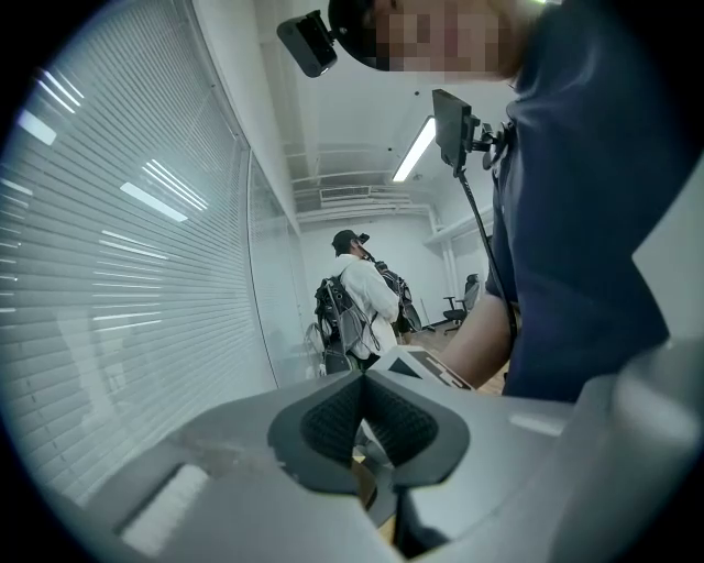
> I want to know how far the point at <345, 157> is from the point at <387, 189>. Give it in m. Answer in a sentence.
I'd say 1.11m.
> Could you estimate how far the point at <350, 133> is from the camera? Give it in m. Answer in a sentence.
It's about 1.93m away.
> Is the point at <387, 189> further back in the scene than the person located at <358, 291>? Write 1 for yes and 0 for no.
1
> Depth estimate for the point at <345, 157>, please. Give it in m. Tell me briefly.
Close to 2.42m.
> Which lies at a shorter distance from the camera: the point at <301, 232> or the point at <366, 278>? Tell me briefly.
the point at <366, 278>
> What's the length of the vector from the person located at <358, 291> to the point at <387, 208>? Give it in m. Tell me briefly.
Estimated: 2.80m.
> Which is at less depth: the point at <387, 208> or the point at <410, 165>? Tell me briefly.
The point at <410, 165>, it seems.
